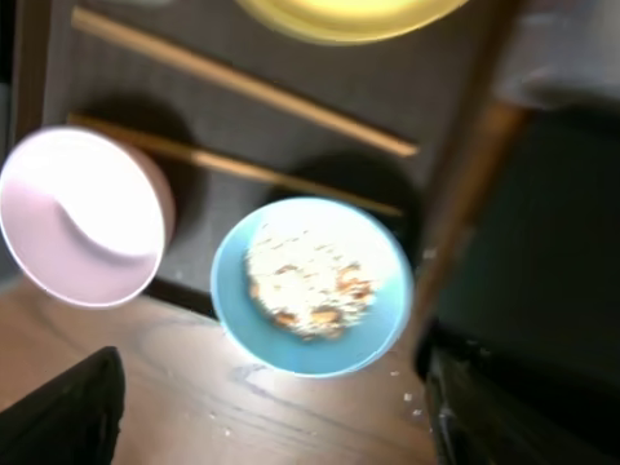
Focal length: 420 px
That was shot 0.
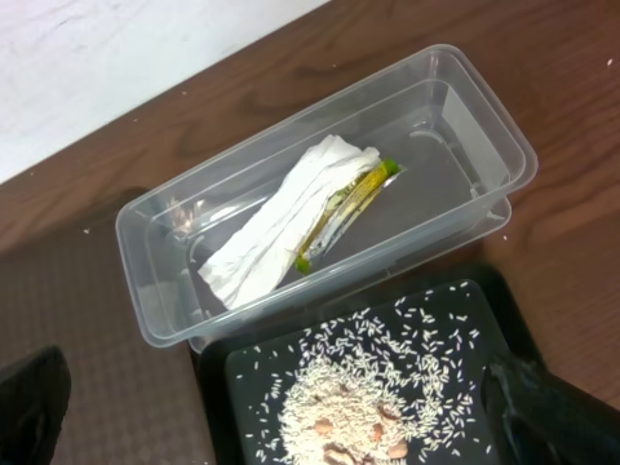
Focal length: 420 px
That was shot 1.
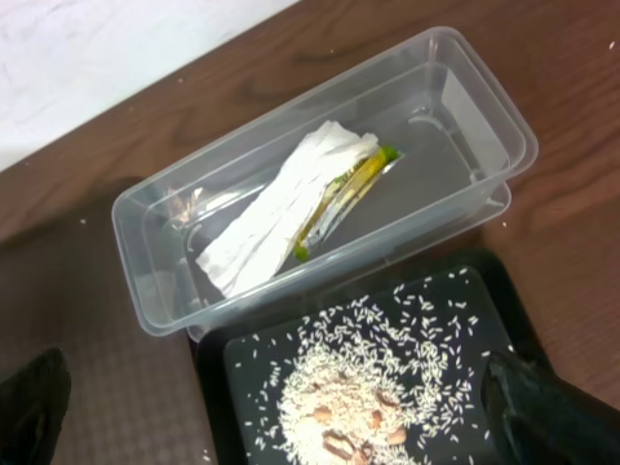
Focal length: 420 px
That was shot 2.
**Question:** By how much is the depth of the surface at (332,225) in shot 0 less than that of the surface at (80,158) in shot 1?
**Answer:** 23.5 centimetres

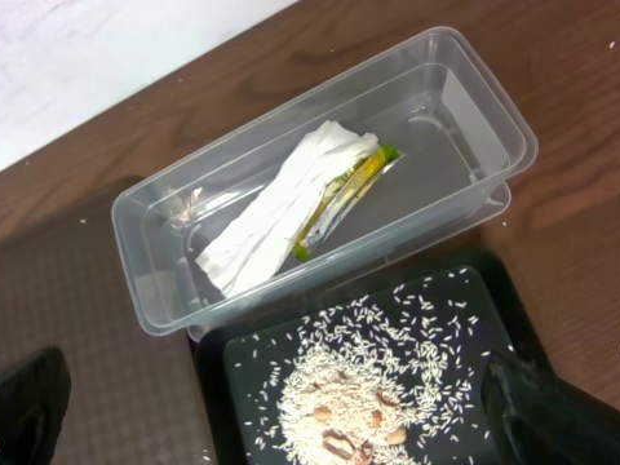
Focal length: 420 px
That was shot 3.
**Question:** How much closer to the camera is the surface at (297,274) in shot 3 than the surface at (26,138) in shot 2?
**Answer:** 17.2 centimetres

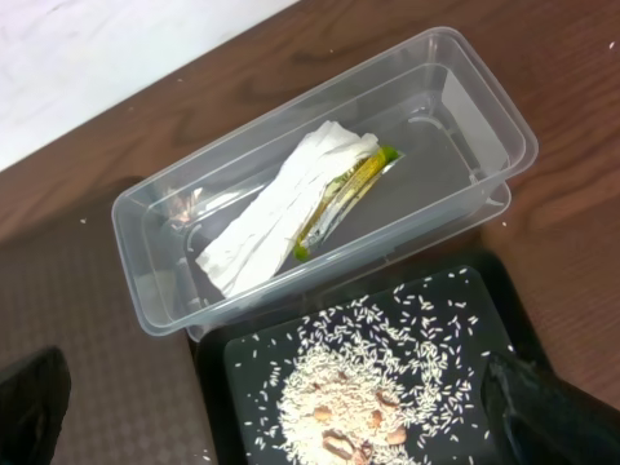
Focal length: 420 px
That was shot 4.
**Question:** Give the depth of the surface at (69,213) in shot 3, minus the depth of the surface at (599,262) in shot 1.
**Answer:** 11.7 centimetres

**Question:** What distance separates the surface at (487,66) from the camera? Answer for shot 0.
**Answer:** 25.4 centimetres

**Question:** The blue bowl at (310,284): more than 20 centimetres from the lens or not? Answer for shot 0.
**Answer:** yes

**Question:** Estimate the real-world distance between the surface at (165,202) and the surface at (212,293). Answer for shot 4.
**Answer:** 10.2 centimetres

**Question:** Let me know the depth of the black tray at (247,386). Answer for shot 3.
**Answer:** 39.1 centimetres

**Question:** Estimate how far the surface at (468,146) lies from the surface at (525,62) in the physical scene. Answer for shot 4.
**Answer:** 10.9 centimetres

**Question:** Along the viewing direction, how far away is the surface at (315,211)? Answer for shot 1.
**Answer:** 38.9 centimetres

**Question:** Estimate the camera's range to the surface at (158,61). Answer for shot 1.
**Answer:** 47.2 centimetres

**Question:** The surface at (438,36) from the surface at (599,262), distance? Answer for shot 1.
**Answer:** 26.9 centimetres

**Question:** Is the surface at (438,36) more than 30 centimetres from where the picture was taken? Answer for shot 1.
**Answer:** yes

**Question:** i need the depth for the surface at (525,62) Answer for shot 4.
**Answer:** 41.7 centimetres

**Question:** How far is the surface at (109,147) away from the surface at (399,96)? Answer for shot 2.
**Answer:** 34.8 centimetres

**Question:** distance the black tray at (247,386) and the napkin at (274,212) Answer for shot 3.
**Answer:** 16.7 centimetres

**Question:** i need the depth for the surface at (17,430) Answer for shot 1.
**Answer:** 7.8 centimetres

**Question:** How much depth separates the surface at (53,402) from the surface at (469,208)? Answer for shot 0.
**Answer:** 21.1 centimetres

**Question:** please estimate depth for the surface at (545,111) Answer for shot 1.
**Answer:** 41.0 centimetres

